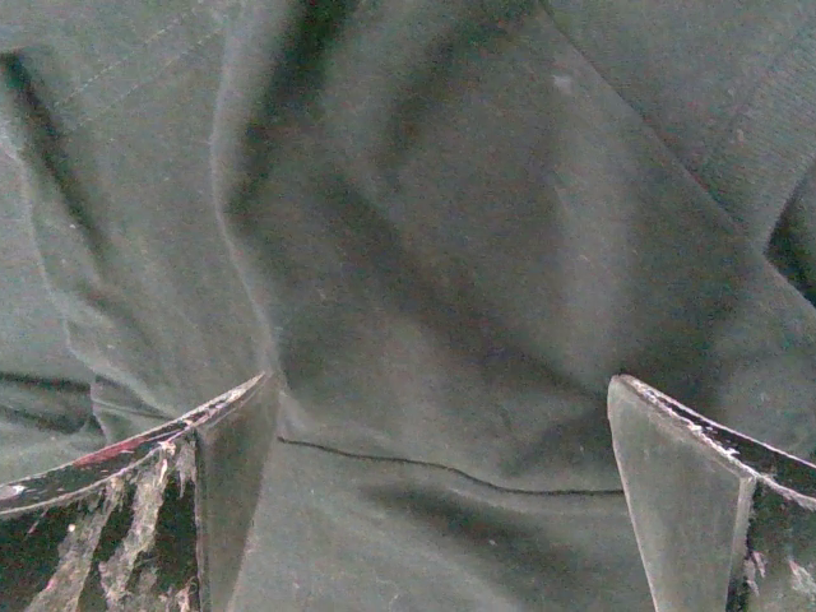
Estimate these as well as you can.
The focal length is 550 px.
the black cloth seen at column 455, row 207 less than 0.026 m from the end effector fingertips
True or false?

False

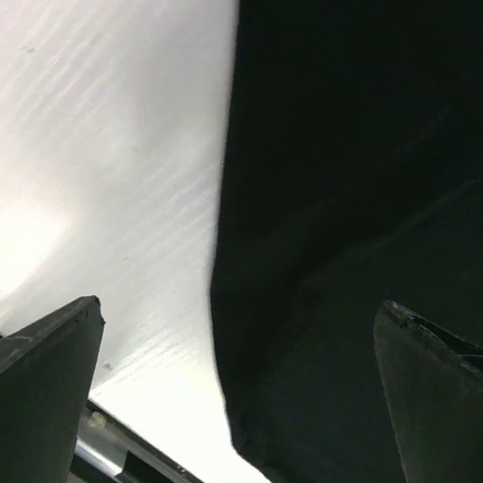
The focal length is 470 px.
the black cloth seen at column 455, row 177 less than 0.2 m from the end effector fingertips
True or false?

True

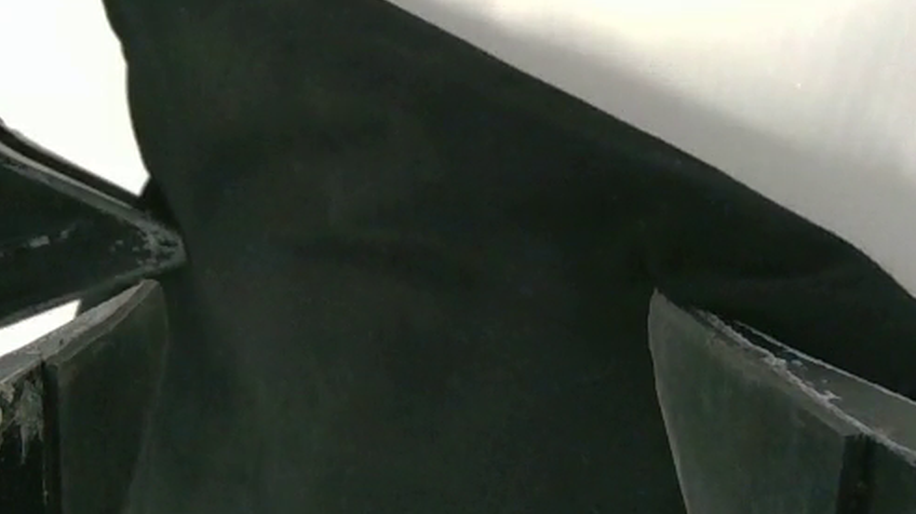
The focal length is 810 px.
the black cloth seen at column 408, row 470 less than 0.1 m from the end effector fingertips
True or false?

True

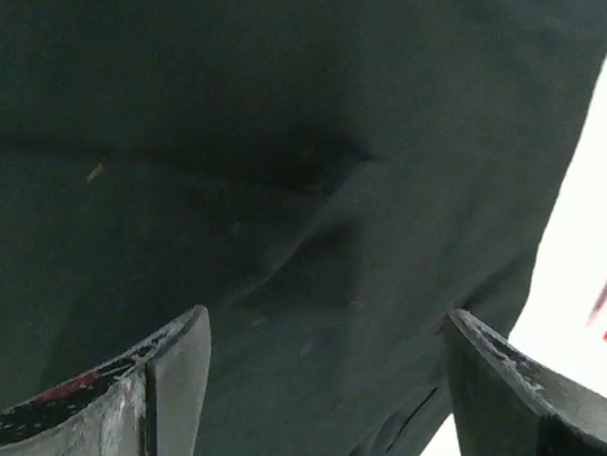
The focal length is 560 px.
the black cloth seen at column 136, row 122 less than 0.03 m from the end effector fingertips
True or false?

False

